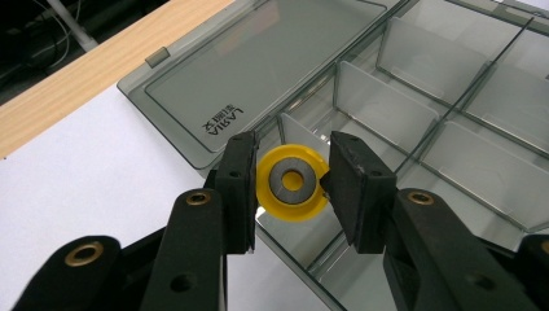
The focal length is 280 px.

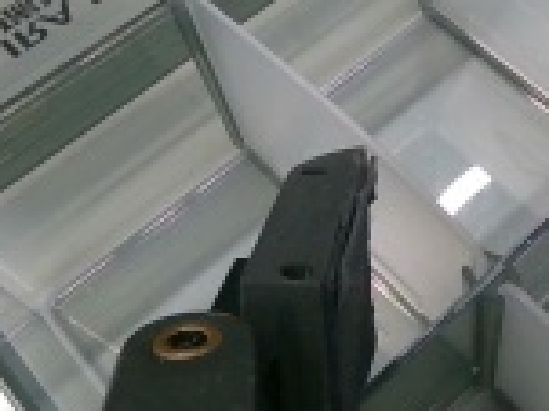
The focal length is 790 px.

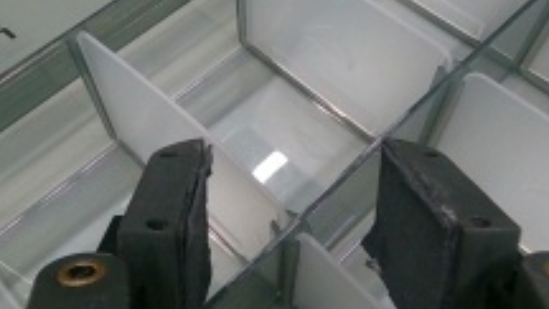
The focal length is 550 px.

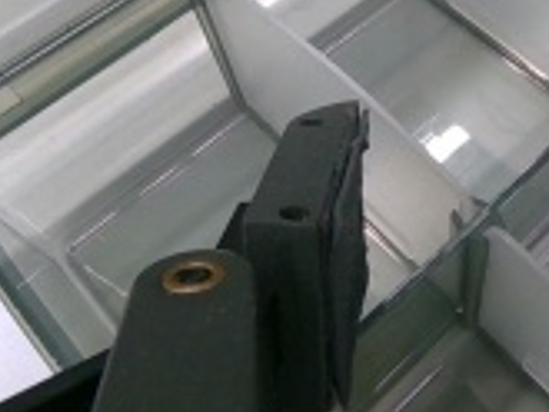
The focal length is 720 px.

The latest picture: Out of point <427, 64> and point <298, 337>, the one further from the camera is point <427, 64>.
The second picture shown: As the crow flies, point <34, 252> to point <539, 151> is 9.5 cm.
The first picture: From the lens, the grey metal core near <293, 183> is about 9.5 cm away.
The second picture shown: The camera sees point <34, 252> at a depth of 15.6 cm.
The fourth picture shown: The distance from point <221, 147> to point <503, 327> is 6.9 cm.
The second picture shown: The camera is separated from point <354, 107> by 15.7 cm.
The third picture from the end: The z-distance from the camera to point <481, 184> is 14.3 cm.
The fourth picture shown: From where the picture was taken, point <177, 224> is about 14.6 cm away.
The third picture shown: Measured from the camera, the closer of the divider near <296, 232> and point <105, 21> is the divider near <296, 232>.
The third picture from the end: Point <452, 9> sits 15.6 cm from the camera.
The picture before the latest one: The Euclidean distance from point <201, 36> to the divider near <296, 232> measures 9.5 cm.
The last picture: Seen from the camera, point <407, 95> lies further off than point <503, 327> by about 3.9 cm.
